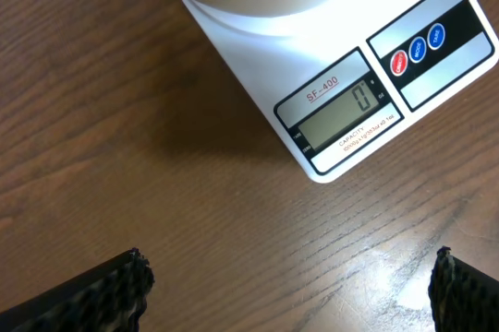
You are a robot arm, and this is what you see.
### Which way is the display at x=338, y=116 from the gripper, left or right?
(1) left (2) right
2

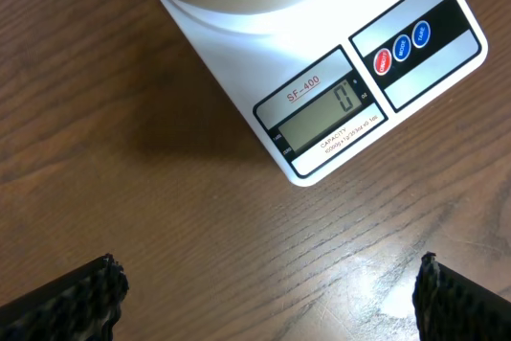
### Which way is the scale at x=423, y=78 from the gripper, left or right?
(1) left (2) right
2

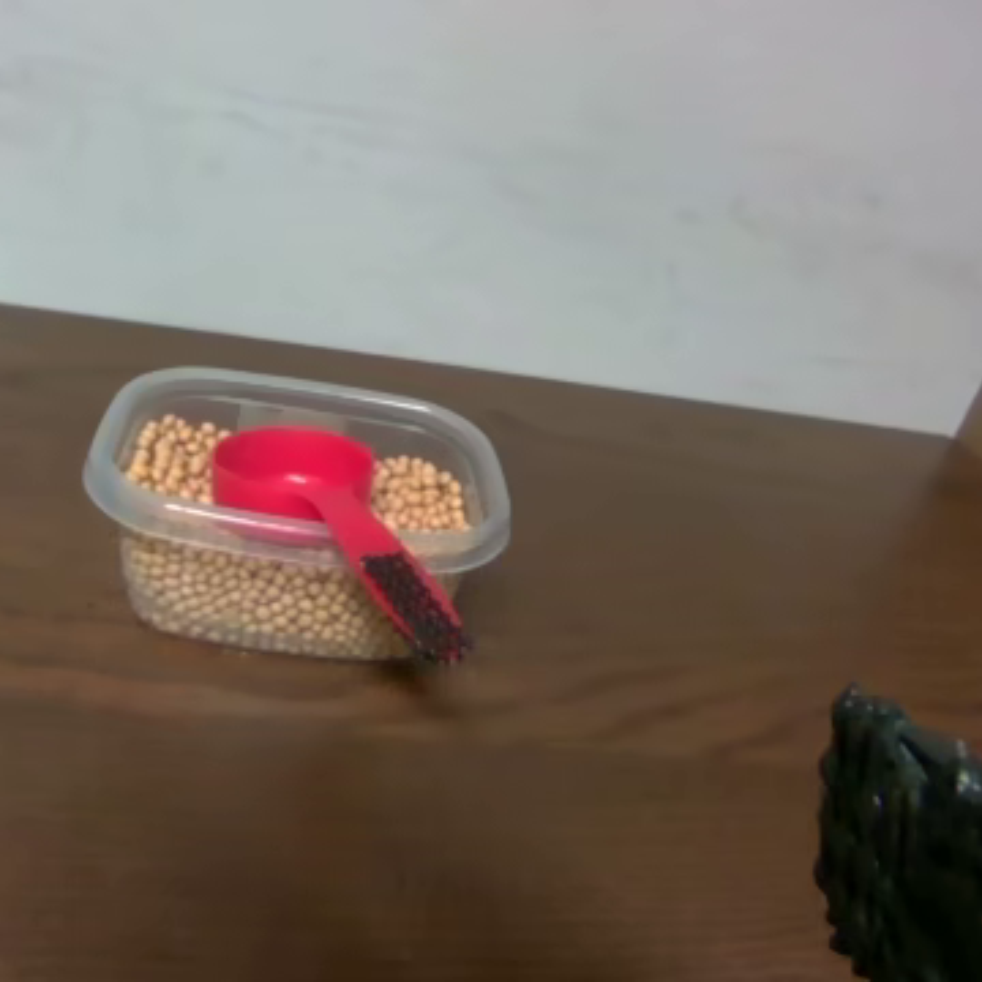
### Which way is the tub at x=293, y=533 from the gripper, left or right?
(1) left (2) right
1

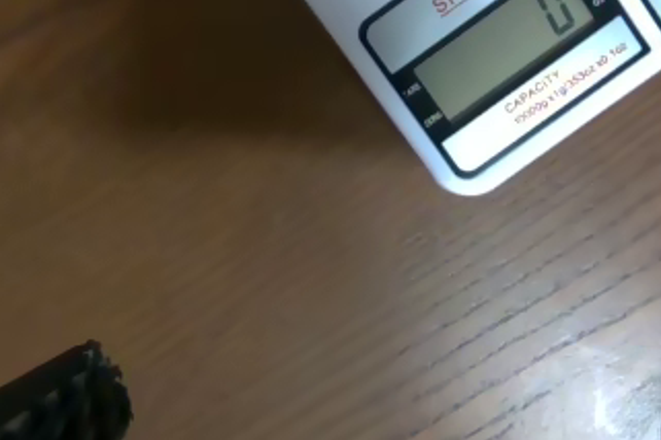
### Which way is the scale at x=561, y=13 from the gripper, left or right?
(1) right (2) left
1

